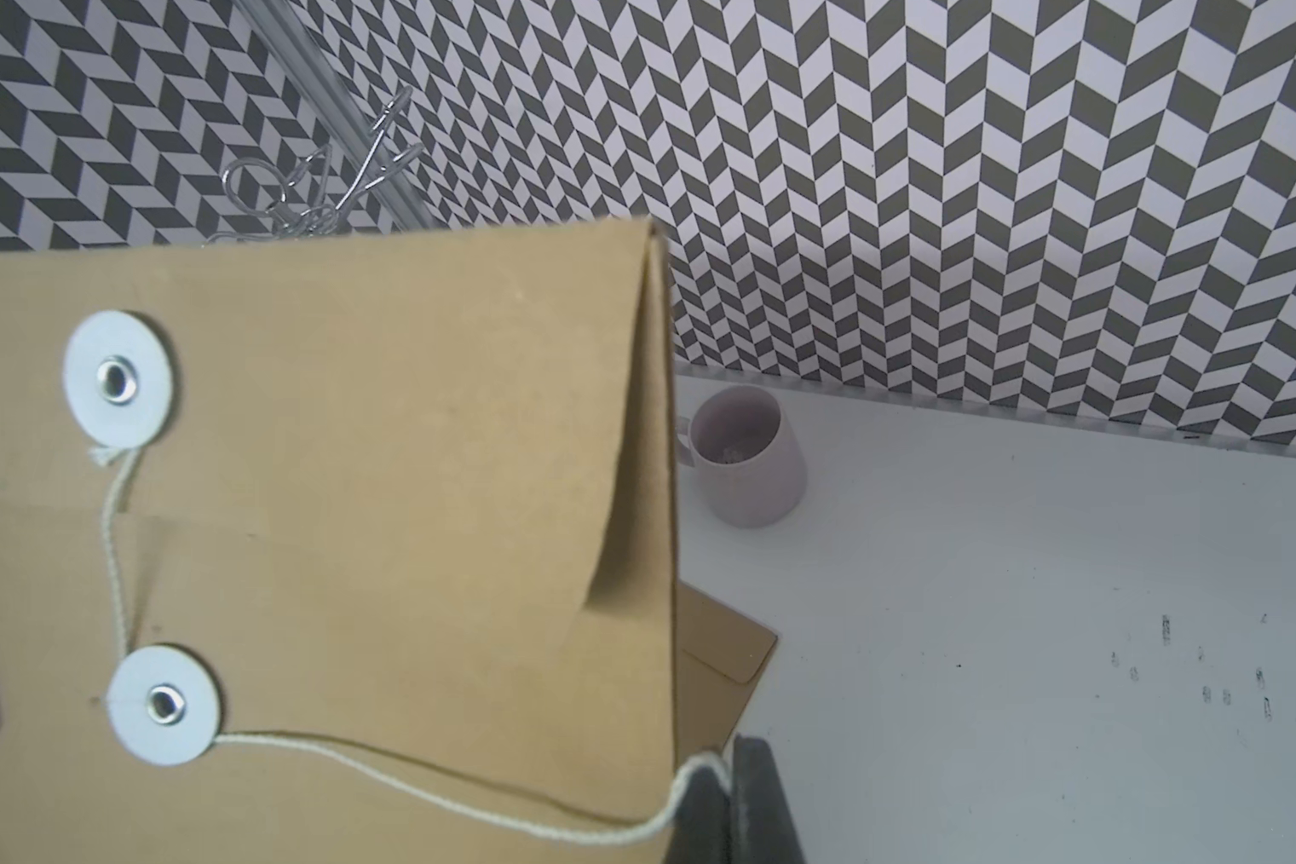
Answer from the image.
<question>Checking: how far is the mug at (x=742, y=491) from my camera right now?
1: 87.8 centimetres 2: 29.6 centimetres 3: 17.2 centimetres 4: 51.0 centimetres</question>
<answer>4</answer>
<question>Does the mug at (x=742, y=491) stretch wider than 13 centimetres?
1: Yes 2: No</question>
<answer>2</answer>
